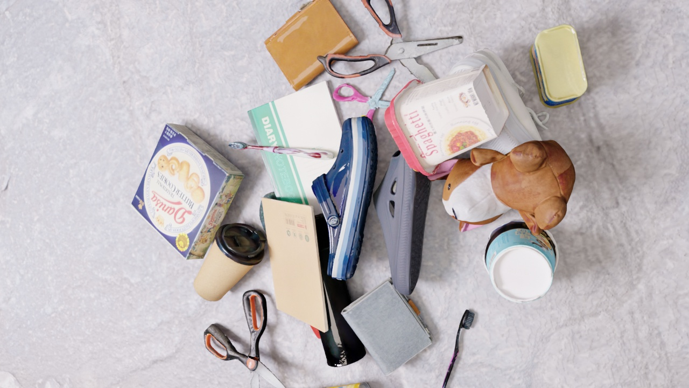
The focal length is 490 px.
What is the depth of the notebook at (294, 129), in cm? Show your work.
Opposite edges: (280, 97), (320, 212)
Actual span: about 20.6 cm
Span in pixels = sqrt((320 - 280)^2 + (212 - 97)^2) = 122 px
Depth = focal length * actual span / span in pixels = 490 * 20.6 / 122 = 82.7 cm
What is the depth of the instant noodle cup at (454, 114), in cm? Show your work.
Opposite edges: (396, 143), (496, 85)
Actual span: about 15.2 cm
Span in pixels = sqrt((496 - 396)^2 + (143 - 85)^2) = 116 px
Depth = focal length * actual span / span in pixels = 490 * 15.2 / 116 = 64.2 cm
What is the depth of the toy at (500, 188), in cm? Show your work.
Opposite edges: (443, 187), (573, 187)
Actual span: about 17.6 cm
Span in pixels = 573 - 443 = 130 px
Depth = focal length * actual span / span in pixels = 490 * 17.6 / 130 = 66.3 cm
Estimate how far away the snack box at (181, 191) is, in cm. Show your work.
Opposite edges: (208, 144), (162, 236)
Actual span: about 18.4 cm
Span in pixels = sqrt((208 - 162)^2 + (236 - 144)^2) = 103 px
Depth = focal length * actual span / span in pixels = 490 * 18.4 / 103 = 87.5 cm
